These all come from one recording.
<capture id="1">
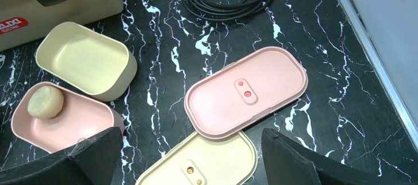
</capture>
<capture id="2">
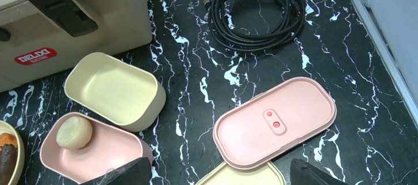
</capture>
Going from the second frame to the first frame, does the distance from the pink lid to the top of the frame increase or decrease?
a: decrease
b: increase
a
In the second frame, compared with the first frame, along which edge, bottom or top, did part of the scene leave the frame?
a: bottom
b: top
a
